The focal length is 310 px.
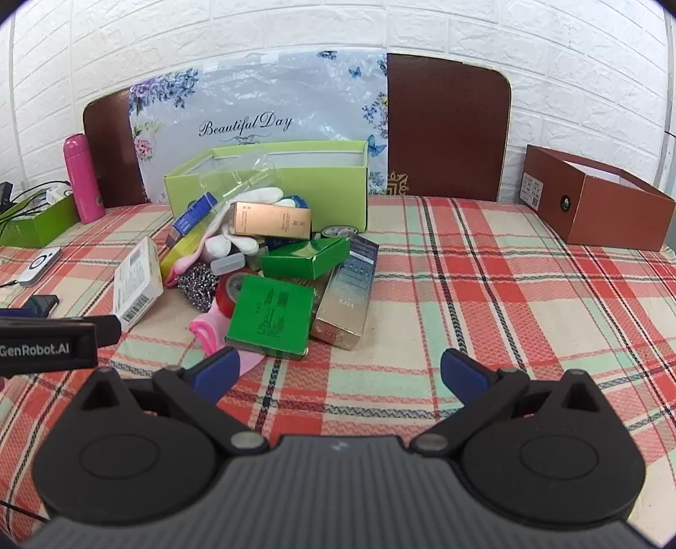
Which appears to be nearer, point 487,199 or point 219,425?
point 219,425

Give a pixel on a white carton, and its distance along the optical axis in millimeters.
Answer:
[137,287], 263 millimeters

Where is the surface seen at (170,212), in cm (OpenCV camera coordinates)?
(-30.0, -11.3, 49.2)

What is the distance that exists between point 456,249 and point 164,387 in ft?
1.192

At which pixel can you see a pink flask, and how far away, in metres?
[83, 181], 0.471 metres

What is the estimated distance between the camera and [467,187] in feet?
1.659

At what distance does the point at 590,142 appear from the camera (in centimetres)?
43.5

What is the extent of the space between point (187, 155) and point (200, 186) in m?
0.194

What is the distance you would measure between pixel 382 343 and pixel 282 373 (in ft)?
0.286

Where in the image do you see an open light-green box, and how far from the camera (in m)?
(270,186), 0.339 m

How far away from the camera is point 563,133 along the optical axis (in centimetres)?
44.0

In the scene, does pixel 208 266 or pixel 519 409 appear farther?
pixel 208 266

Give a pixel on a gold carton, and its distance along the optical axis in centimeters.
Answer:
(347, 295), 26.8 centimeters

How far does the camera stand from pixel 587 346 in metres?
0.232

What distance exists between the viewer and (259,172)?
35.4cm

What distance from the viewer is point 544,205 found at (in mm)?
426

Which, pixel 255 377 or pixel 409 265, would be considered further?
pixel 409 265

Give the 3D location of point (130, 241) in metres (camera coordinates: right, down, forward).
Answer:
(-0.327, -0.054, 0.411)

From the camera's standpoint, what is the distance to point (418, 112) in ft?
1.459

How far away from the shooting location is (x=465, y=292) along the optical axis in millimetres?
308

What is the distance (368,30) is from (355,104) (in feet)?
0.449

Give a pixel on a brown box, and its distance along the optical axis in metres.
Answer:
(596,198), 0.324 metres
